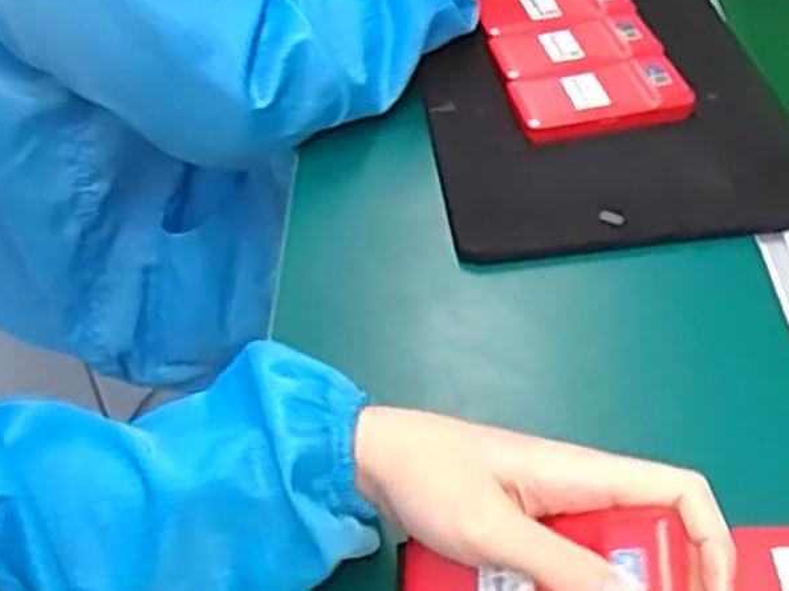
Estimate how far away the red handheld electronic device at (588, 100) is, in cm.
71.9
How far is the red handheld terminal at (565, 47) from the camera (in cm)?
76.7
